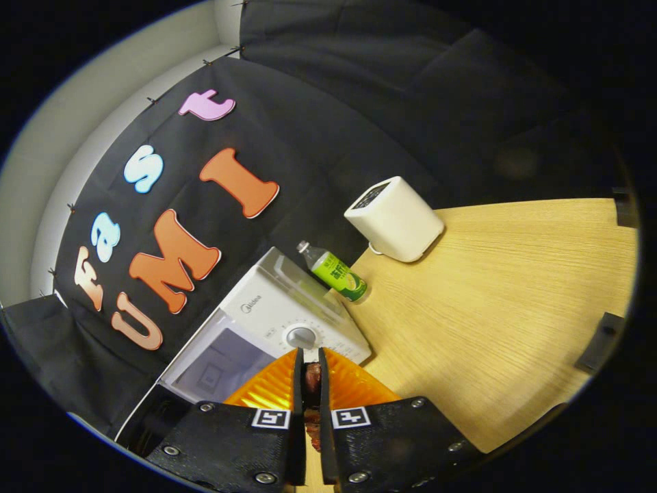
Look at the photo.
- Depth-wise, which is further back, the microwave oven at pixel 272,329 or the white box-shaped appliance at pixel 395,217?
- the white box-shaped appliance
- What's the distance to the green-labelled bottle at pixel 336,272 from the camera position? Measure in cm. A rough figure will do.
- 46cm
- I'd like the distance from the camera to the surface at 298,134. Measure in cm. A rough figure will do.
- 68cm
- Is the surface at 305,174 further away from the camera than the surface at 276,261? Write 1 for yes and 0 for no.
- 1
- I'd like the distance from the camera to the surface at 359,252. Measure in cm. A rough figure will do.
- 73cm
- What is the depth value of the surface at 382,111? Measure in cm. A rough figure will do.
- 63cm
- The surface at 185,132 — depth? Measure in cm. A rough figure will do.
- 61cm
